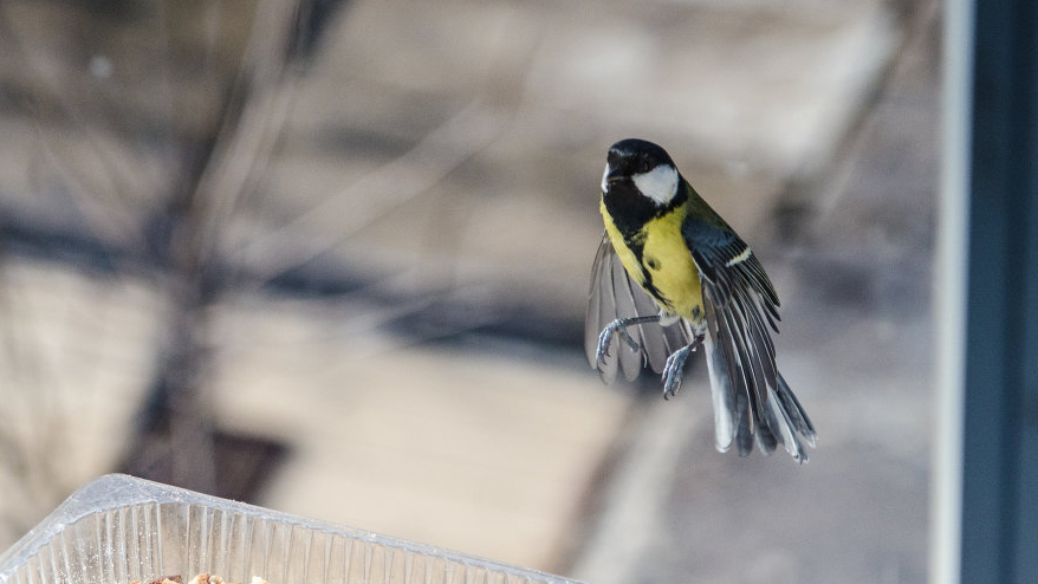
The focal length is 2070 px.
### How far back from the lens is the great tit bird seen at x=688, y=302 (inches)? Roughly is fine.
30 inches

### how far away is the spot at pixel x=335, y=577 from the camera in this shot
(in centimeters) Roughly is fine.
104 centimeters

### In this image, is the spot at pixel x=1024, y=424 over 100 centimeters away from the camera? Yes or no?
No

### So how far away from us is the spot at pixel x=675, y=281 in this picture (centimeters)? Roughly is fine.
75 centimeters

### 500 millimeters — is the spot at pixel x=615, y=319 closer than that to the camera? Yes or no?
No

